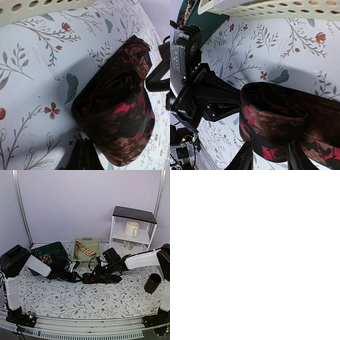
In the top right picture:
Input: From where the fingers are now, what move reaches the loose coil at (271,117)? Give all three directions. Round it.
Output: 0cm to the right, 2cm up and 2cm forward in the gripper frame.
